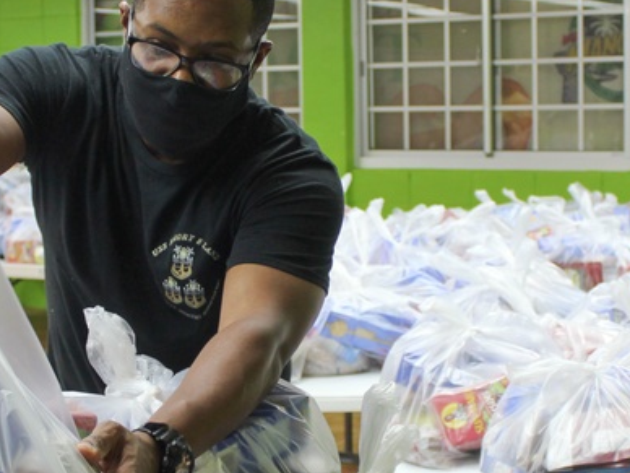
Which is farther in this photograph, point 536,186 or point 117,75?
point 536,186

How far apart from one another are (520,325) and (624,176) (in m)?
5.21

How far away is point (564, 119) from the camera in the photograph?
784cm

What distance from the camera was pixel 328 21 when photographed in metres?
8.39

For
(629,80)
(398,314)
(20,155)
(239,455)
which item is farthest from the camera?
(629,80)

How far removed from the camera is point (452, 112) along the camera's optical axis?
323 inches

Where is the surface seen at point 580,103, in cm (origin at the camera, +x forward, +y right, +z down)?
(778, 151, -76)

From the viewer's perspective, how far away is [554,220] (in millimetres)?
4776

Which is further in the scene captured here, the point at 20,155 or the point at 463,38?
the point at 463,38

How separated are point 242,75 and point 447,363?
1.15 meters

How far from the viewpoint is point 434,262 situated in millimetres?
3750

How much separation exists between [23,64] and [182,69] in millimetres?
279

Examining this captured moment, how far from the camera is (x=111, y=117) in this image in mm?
1624

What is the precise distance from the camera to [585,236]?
14.6 ft

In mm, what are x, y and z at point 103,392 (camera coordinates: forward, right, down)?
(1645, -259, 191)

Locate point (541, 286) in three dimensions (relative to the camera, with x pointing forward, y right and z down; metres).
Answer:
(3.34, 0.56, 0.12)

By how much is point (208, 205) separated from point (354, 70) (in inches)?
273

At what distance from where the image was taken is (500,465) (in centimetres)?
208

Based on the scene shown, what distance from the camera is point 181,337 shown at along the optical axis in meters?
1.55

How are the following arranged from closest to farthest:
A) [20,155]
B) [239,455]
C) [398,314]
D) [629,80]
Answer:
[239,455] < [20,155] < [398,314] < [629,80]

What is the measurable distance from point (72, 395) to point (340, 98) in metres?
7.08

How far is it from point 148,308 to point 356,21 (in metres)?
7.00

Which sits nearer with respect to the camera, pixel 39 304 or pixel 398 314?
pixel 398 314
